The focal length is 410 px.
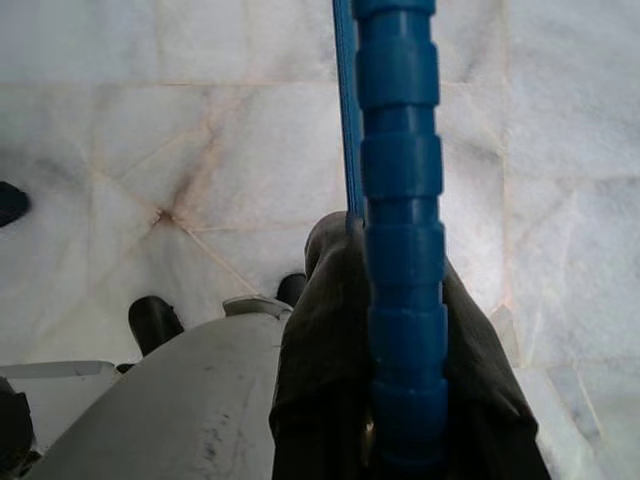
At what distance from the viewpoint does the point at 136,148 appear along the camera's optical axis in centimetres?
61.4

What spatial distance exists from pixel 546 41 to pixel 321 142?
1.210ft

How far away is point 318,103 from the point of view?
0.596 metres

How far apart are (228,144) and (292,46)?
173 mm

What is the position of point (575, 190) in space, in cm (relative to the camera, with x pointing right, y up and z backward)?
(38.5, 6.7, -60.0)

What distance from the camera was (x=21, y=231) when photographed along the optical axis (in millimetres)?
627

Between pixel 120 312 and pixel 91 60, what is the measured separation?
0.389 metres

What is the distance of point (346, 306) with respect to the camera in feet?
0.216

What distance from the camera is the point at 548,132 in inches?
23.62

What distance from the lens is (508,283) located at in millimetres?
609

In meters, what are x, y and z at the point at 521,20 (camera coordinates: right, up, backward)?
(0.303, 0.321, -0.598)

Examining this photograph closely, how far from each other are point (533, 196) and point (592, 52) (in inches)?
9.05

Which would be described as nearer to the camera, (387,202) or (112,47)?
(387,202)

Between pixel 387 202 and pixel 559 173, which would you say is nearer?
pixel 387 202

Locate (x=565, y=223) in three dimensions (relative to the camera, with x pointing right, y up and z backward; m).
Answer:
(0.371, 0.018, -0.602)

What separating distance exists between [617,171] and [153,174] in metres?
0.697

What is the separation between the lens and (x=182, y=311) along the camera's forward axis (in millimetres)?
611

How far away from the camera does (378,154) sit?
0.061 meters

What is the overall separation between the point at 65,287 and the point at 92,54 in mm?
361

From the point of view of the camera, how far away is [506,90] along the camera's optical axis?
0.601 metres
